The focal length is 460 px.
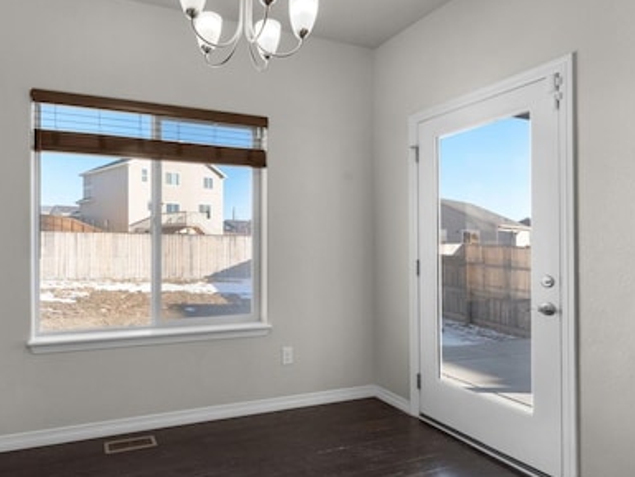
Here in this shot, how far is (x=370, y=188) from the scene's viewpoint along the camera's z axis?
384 cm

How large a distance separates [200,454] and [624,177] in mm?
2523

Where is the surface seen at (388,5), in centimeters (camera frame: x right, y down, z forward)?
(43, -153, 324)

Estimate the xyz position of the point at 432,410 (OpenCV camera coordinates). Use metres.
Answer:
(0.75, 1.16, 3.29)

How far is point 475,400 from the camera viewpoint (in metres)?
2.99

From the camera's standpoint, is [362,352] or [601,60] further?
[362,352]

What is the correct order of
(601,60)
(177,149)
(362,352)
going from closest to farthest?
(601,60) < (177,149) < (362,352)

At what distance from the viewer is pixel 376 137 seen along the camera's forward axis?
12.6ft

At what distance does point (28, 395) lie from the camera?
2495 mm

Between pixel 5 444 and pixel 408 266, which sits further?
pixel 408 266

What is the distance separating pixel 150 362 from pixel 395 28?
292 centimetres

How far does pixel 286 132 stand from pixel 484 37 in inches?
52.8

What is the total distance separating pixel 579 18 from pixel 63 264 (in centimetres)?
307

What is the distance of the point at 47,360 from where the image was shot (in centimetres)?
256

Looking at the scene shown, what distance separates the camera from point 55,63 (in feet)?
8.62

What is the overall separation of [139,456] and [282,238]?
1733 mm

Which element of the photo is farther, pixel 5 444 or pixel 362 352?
pixel 362 352

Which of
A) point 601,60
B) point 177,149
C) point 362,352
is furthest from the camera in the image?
point 362,352

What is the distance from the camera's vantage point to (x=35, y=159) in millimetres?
2608

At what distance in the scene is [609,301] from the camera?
2.35 metres

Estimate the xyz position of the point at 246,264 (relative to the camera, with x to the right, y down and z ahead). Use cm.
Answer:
(-54, 20, 340)

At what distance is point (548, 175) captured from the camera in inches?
103

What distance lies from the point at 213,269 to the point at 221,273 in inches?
2.7
